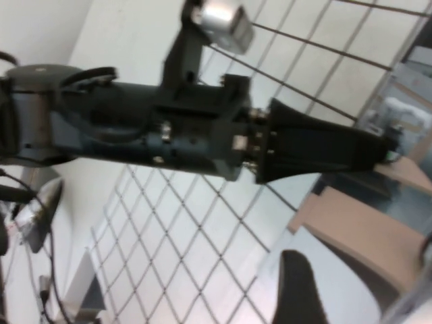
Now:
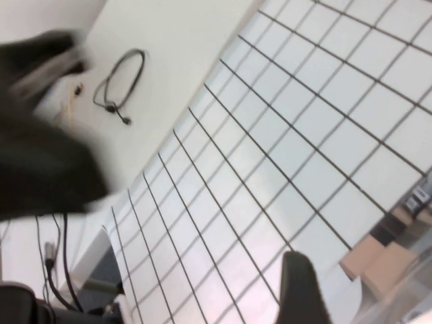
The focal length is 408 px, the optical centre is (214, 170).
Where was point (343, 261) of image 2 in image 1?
[290, 224]
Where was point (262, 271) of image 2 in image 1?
[222, 254]
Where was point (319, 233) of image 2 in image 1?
[267, 202]
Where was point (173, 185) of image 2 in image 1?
[141, 191]
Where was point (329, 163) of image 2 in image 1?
hidden
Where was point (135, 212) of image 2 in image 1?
[111, 227]
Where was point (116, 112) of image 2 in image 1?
hidden
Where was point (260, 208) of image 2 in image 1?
[215, 192]
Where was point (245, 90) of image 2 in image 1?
hidden
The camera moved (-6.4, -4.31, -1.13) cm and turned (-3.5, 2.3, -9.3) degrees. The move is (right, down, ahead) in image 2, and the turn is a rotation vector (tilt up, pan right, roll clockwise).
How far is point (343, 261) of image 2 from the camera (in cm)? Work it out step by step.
Match in image 1: (290, 224)
Lens distortion: small
Without the rotation = (290, 224) rotated by (3.5, -2.3, 9.3) degrees = (265, 209)
Shift in x = 265 − 343 = -78 px
Pixels from centre = 265 − 214 = 51 px
Depth = (focal length × move right − pixels from centre × move ahead) / shift = (408 × (-6.4) − 51 × (-1.13)) / (-78) = (-2611.2 − (-57.63)) / (-78) = -2553.57 / (-78) = 32.7 cm
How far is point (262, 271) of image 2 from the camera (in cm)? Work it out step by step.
Match in image 1: (222, 254)
Lens distortion: small
Without the rotation = (222, 254) rotated by (3.5, -2.3, 9.3) degrees = (194, 227)
Shift in x = 194 − 262 = -68 px
Pixels from centre = 194 − 214 = -20 px
Depth = (focal length × move right − pixels from centre × move ahead) / shift = (408 × (-6.4) − (-20) × (-1.13)) / (-68) = (-2611.2 − 22.6) / (-68) = -2633.8 / (-68) = 38.7 cm
